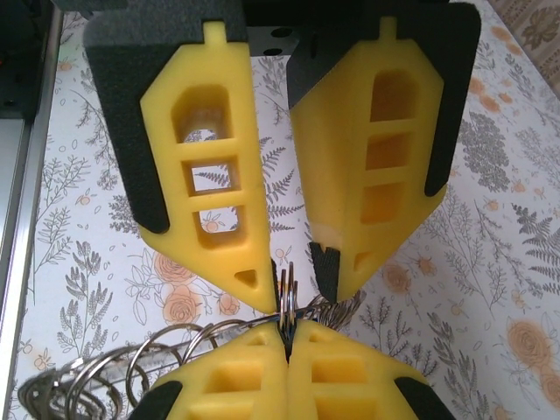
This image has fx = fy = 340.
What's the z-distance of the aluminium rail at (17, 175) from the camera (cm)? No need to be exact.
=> 30
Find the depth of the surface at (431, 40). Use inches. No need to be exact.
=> 3
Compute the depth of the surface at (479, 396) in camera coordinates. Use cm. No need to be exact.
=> 29
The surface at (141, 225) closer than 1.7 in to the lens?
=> no
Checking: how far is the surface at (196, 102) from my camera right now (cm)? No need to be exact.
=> 7
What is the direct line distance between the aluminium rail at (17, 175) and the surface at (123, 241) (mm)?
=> 116
